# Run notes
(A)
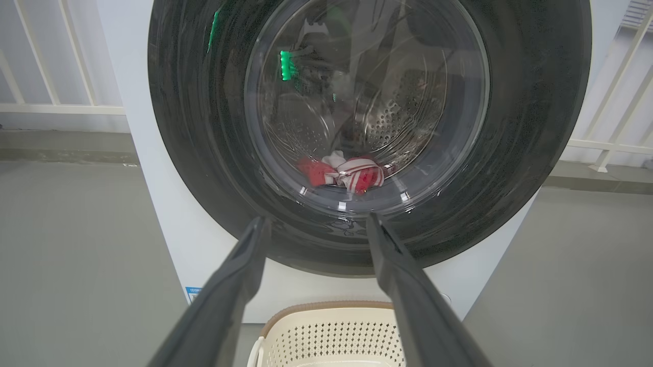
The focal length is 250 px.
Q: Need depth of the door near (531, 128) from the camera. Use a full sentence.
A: In camera coordinates, the door near (531, 128) has a depth of 26.9 centimeters.
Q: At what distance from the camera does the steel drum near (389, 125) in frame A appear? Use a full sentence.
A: The camera sees the steel drum near (389, 125) in frame A at a depth of 37.2 centimeters.
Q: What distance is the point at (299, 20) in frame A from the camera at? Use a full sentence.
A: Measured from the camera, the point at (299, 20) in frame A is 25.8 centimeters away.
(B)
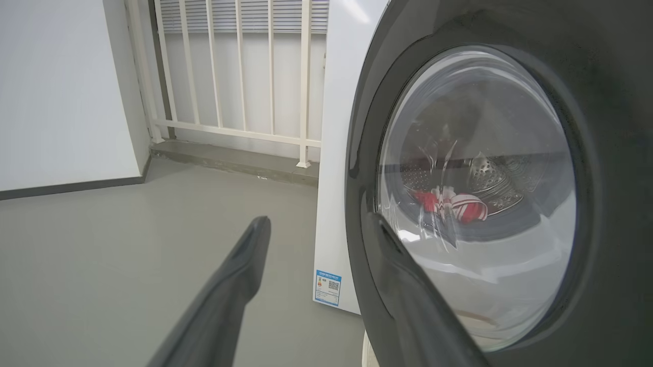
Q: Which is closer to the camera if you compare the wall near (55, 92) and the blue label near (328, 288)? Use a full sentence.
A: Of the wall near (55, 92) and the blue label near (328, 288), the one in front from the camera's view is the blue label.
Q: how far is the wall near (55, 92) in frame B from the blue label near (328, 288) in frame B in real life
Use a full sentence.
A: The straight-line distance between the blue label near (328, 288) in frame B and the wall near (55, 92) in frame B is 125.1 centimeters.
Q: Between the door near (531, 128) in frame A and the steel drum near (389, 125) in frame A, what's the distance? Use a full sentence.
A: A straight line from the door near (531, 128) in frame A to the steel drum near (389, 125) in frame A would be 16.9 centimeters long.
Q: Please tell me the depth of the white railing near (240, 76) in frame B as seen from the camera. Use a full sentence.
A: From the look of it, the white railing near (240, 76) in frame B is 120.0 centimeters from the camera.
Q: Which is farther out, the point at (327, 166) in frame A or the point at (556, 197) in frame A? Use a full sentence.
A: From the camera's viewpoint, the farther of the point at (327, 166) in frame A and the point at (556, 197) in frame A is the point at (556, 197) in frame A.
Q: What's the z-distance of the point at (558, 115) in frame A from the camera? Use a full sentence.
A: Looking through the camera, the point at (558, 115) in frame A is about 25.6 centimeters away.
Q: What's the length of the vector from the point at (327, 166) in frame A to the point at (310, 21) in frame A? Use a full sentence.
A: The segment joining the point at (327, 166) in frame A and the point at (310, 21) in frame A has a length of 21.2 centimeters.
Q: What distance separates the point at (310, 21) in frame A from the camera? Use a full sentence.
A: The distance from the camera to the point at (310, 21) in frame A is 26.3 centimeters.
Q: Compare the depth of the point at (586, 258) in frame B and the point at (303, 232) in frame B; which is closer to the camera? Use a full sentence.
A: Measured from the camera, the closer of the point at (586, 258) in frame B and the point at (303, 232) in frame B is the point at (586, 258) in frame B.
